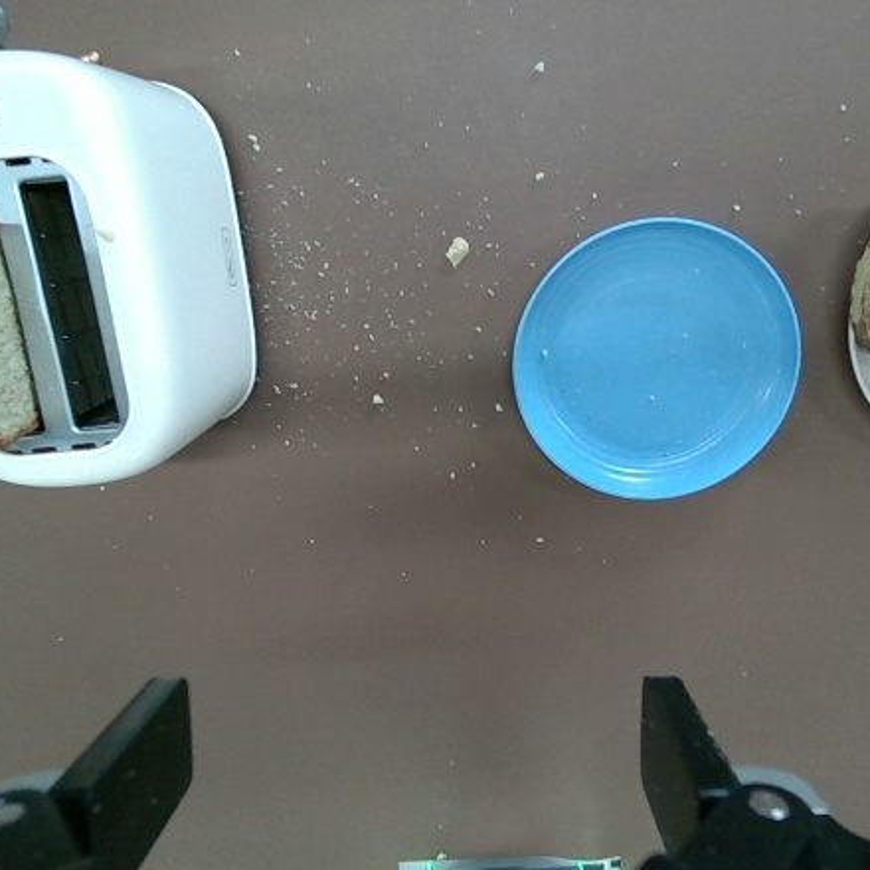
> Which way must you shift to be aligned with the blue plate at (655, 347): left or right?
right
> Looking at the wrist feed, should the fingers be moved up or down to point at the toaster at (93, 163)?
up
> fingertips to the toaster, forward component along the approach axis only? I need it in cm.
approx. 22 cm
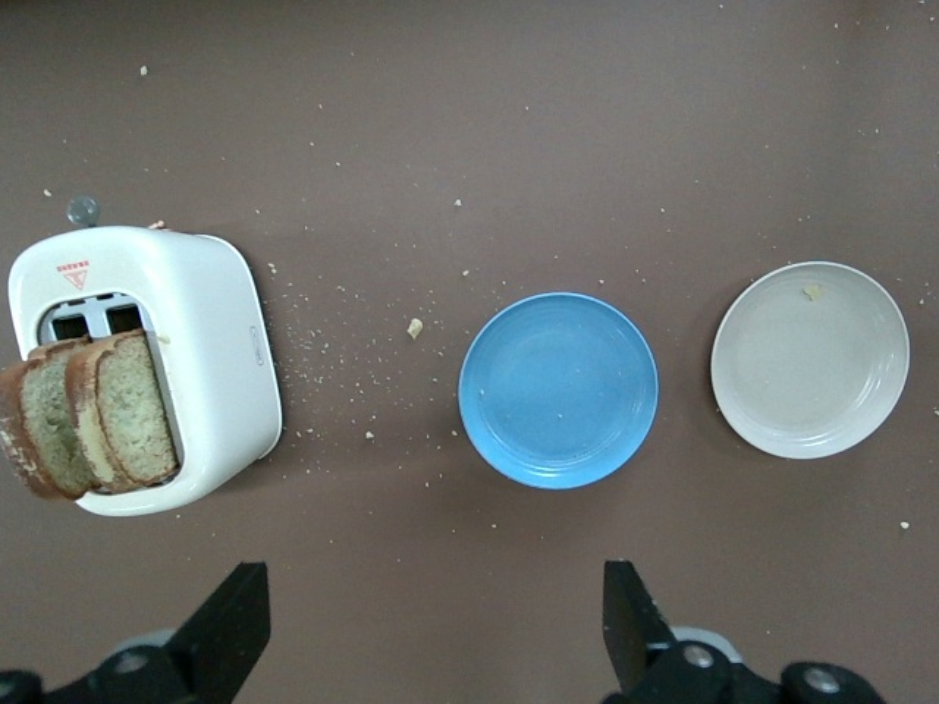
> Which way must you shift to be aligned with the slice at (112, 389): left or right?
left
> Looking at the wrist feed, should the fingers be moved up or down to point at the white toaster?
up
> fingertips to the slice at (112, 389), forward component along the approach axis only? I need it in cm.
approx. 21 cm
